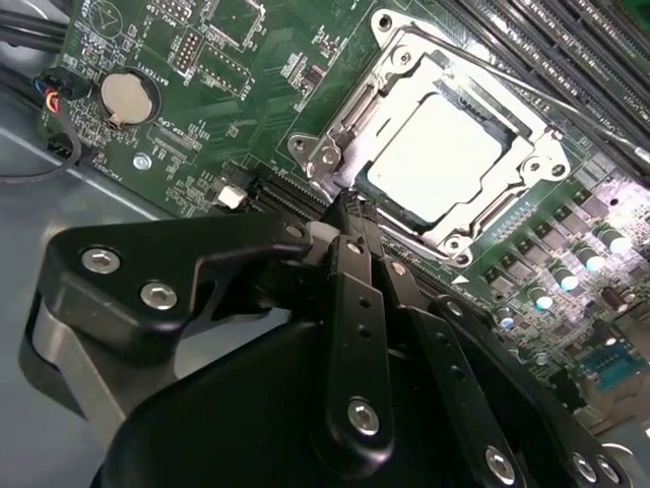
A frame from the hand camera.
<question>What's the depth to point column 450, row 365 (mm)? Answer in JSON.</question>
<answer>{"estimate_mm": 85}</answer>
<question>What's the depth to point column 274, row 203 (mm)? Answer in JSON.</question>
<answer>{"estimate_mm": 178}</answer>
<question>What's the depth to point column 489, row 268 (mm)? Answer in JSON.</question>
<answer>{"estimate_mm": 195}</answer>
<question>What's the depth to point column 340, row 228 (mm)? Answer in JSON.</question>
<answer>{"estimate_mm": 138}</answer>
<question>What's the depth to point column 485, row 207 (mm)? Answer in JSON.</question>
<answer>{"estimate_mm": 173}</answer>
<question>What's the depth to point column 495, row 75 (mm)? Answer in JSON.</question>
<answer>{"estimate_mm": 149}</answer>
